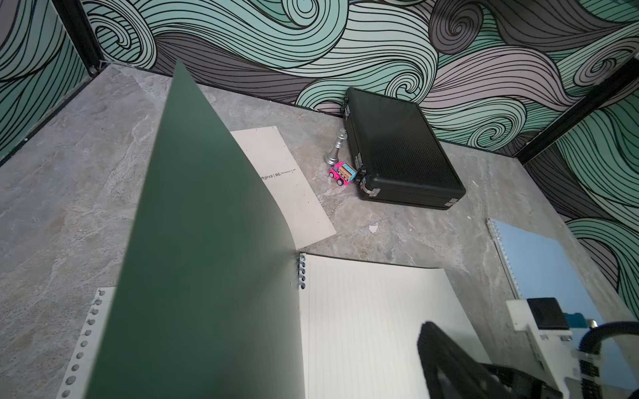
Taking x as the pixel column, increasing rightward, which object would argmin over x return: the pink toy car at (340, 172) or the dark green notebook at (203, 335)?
the dark green notebook
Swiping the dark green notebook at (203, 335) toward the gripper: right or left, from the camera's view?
right
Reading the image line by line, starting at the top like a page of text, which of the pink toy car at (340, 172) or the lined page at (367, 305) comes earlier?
the pink toy car
